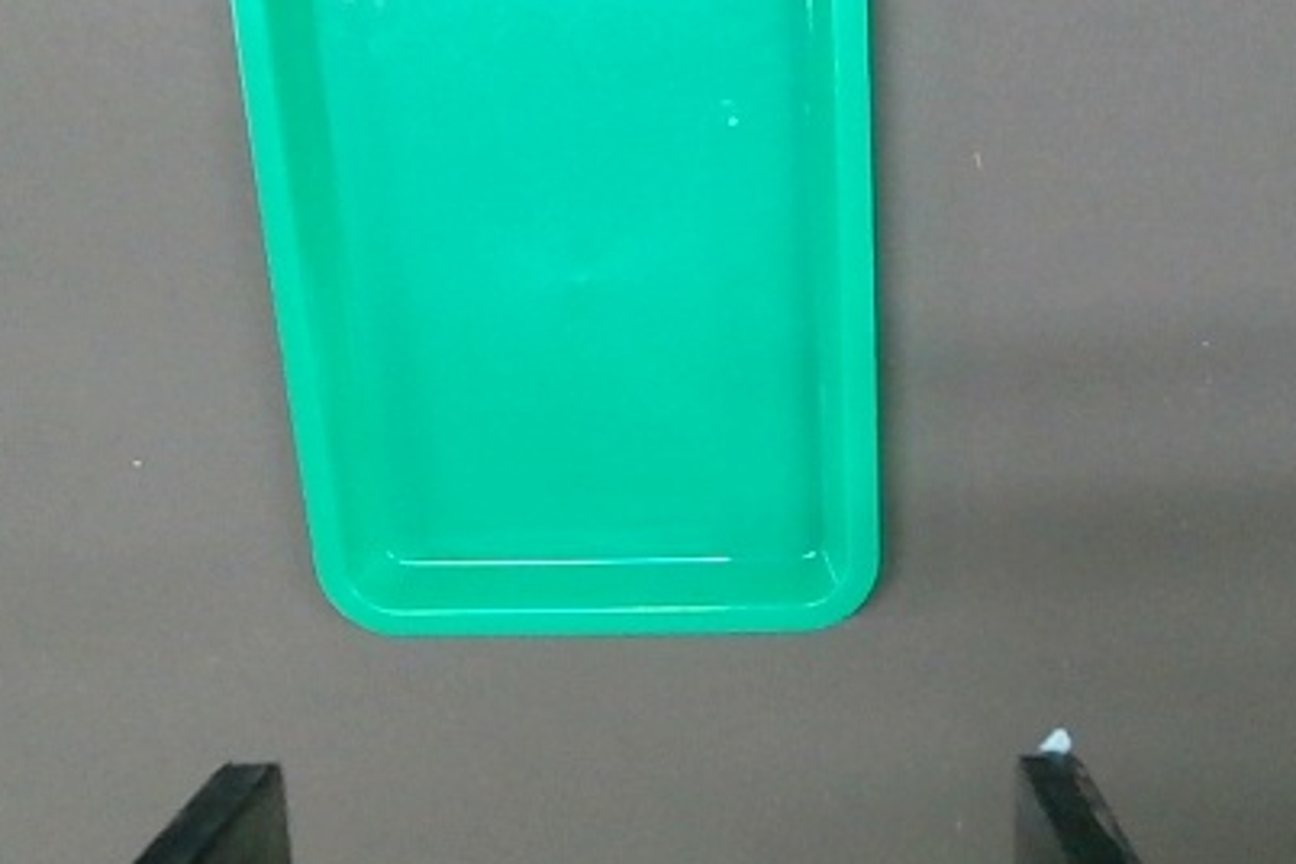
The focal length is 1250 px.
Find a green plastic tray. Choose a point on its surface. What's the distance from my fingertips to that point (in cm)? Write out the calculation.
Where the fingertips would meet: at (657, 844), depth ~ 16.4 cm
Green plastic tray: at (556, 114), depth ~ 54.8 cm
Forward = object depth - fingertip depth = 54.8 - 16.4 = 38.4 cm
Right of the fingertips ~ -6.8 cm
Down from the fingertips ~ -17.5 cm
Straight-line distance = sqrt(forward**2 + right**2 + down**2) = sqrt(38.4**2 + (-6.8)**2 + (-17.5)**2) = 42.7 cm
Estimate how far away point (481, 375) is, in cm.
58.1
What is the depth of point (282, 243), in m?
0.550
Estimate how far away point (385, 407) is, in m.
0.588
